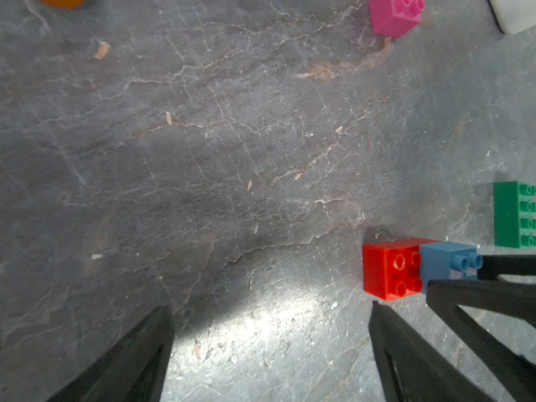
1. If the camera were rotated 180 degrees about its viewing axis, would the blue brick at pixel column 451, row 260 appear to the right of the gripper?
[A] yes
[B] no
[B]
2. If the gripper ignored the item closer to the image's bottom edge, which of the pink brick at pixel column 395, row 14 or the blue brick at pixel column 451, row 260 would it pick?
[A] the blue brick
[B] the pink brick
[B]
